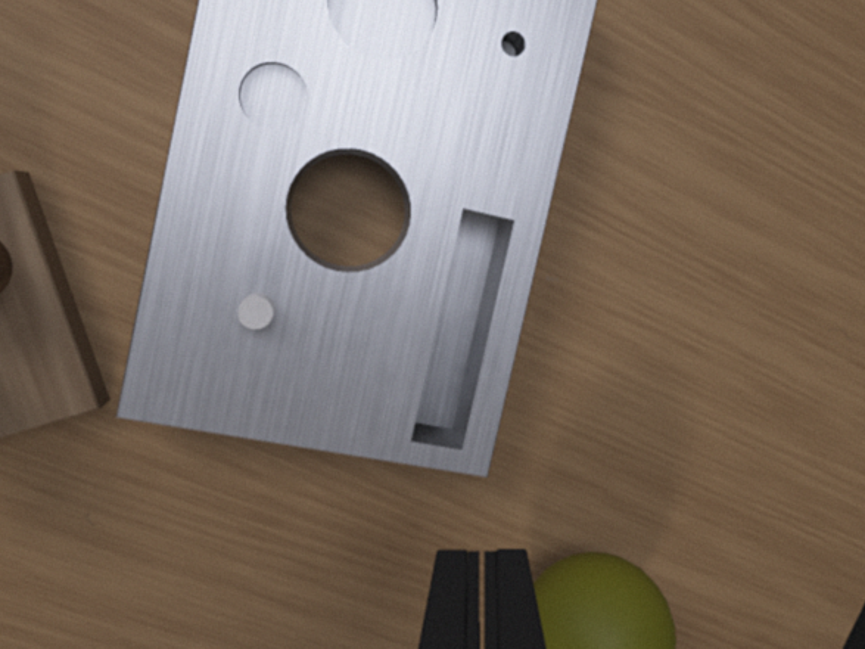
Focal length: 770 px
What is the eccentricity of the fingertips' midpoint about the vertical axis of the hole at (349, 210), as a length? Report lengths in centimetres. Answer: 7
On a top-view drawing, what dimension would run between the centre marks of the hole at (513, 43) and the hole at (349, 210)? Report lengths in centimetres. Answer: 6
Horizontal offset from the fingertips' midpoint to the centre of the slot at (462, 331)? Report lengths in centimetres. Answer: 4
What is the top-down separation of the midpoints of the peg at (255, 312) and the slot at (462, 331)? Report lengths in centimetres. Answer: 5
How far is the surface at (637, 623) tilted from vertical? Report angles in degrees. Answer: 53
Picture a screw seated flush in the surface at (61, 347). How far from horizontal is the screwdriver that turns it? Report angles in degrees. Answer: 90
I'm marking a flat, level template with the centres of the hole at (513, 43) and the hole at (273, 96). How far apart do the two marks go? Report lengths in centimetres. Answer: 6
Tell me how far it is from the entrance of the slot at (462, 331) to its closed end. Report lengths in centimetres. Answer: 2
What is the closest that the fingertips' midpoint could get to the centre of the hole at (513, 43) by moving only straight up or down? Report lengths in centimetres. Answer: 11
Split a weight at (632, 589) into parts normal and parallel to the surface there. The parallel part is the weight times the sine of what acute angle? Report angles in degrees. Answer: 62
